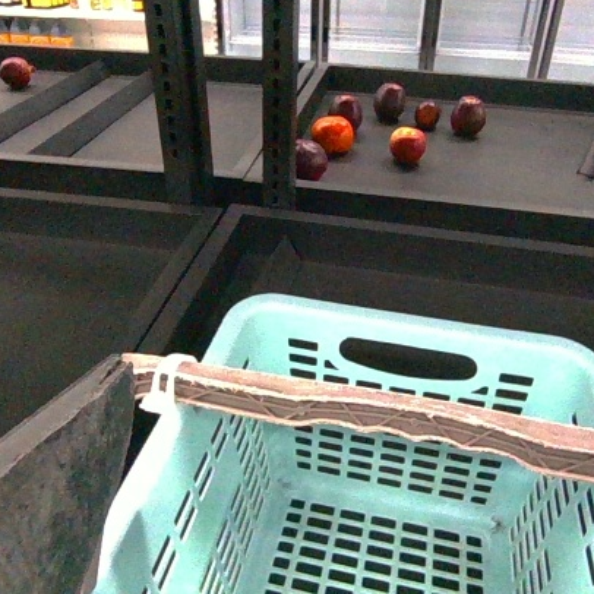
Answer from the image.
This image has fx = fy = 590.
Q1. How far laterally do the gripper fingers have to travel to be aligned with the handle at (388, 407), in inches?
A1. right: 0.8in

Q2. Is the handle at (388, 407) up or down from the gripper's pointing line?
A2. down

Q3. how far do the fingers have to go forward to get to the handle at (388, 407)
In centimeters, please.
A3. 9.3cm

